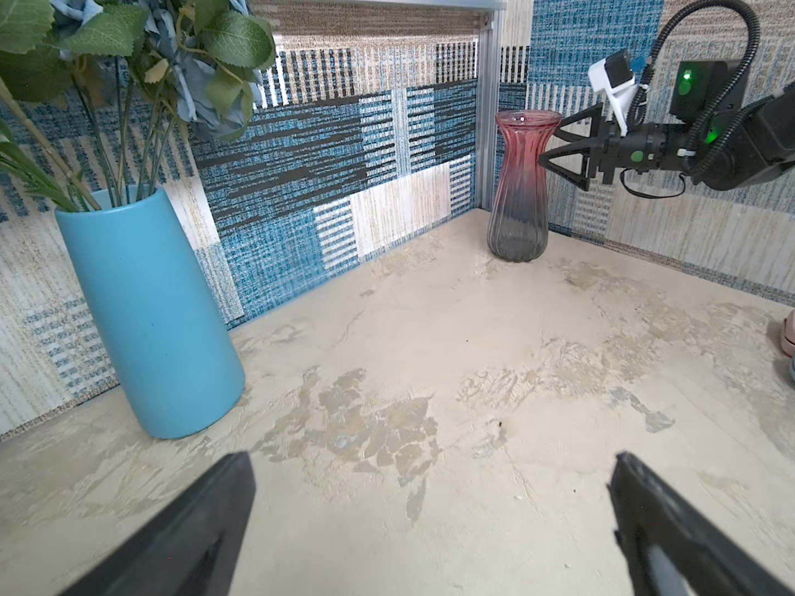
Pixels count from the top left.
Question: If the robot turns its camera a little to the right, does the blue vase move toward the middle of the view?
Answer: no

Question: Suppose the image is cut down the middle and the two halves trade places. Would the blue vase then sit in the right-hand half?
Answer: yes

